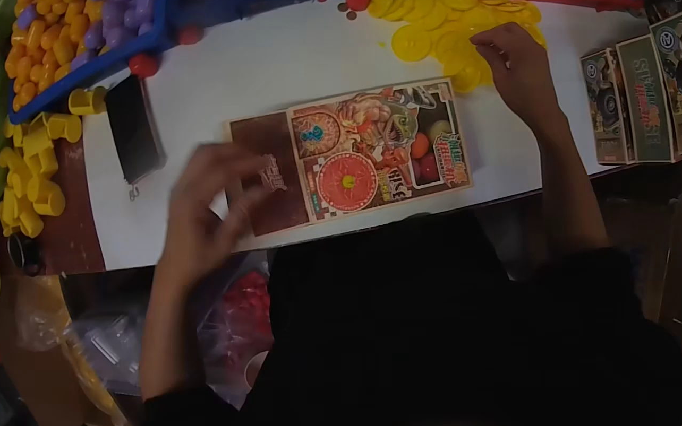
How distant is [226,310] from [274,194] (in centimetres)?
84.6

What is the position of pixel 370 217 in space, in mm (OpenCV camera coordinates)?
(38, 6, 420)

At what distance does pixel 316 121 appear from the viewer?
33.2cm

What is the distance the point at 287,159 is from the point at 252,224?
76 millimetres

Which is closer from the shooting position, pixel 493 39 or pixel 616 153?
pixel 493 39

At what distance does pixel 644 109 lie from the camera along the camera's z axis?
27.9 cm

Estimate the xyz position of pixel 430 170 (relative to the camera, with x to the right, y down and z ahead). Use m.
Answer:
(0.100, -0.047, 0.353)

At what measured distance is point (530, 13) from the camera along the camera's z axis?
35.2cm

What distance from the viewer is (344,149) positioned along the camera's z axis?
0.335 meters

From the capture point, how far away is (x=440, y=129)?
34.5 cm

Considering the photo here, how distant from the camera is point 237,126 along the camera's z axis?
1.026ft

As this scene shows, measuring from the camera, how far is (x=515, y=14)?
36.0 centimetres

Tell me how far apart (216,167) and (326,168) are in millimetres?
130

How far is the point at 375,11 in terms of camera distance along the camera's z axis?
0.363 m

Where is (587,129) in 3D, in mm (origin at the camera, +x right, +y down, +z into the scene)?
(389, -126, 398)

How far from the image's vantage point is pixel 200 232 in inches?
9.69

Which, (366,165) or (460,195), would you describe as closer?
(366,165)

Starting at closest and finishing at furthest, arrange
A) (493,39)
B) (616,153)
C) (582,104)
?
1. (493,39)
2. (616,153)
3. (582,104)

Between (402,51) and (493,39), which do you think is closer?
(493,39)

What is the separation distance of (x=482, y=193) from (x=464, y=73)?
0.545ft

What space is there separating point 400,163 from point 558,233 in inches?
8.01

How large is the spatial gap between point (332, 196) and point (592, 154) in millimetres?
418

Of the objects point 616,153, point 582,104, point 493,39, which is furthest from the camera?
point 582,104
